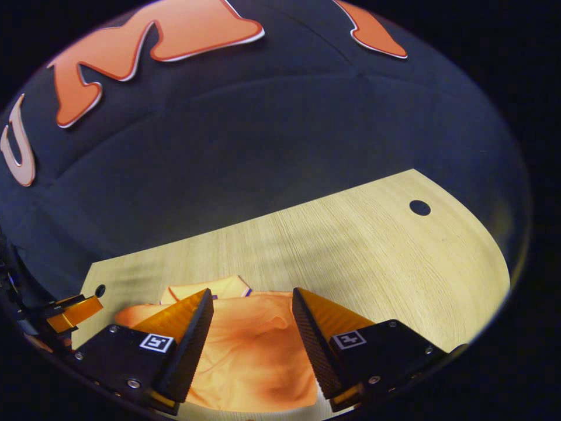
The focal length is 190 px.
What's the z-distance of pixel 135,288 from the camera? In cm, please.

28.0 cm.

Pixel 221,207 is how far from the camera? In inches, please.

14.1 in.

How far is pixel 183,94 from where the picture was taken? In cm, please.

18.6 cm.

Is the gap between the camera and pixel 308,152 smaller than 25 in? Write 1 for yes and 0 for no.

1

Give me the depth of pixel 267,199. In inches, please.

14.9 in.

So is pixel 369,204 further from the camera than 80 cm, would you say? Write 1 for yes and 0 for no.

0

